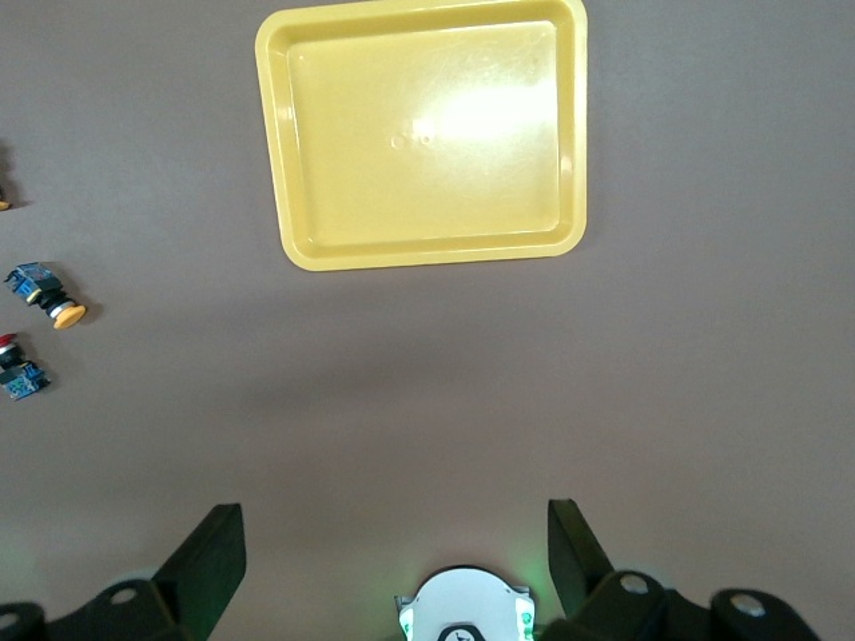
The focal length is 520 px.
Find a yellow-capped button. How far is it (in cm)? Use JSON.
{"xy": [47, 297], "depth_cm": 60.1}
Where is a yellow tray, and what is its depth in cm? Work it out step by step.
Pixel: (428, 134)
Edges: (267, 141), (586, 121)
Size in the image = √((586 − 267)² + (141 − 121)²) = 320 px
Physical size ≈ 33.1 cm
Distance from the camera = focal length × physical size / size in the image = 520 × 33.1 / 320 = 53.8 cm
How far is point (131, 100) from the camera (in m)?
0.565
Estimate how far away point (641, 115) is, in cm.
53.7
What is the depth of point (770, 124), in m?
0.532
